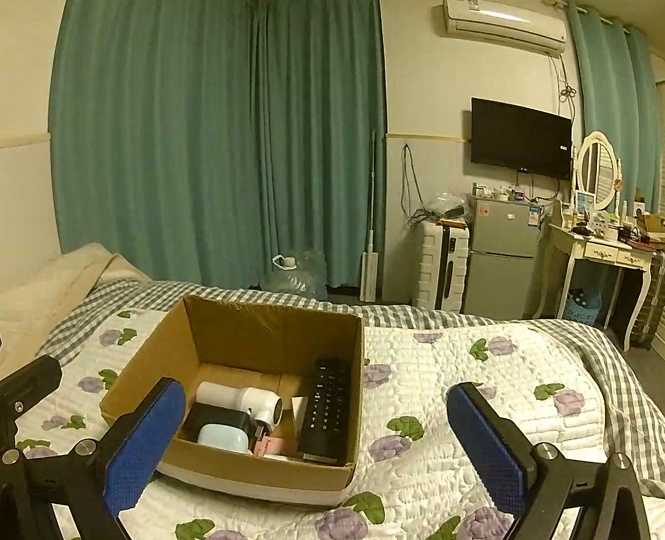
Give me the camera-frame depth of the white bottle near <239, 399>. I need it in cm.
30.9 centimeters
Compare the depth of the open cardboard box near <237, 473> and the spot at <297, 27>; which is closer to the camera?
The open cardboard box near <237, 473>
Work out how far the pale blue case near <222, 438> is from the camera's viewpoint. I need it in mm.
243 millimeters
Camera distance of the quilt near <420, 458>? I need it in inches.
10.0 inches
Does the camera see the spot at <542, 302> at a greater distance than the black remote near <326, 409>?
Yes
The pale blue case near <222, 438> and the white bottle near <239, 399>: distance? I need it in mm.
68 millimeters
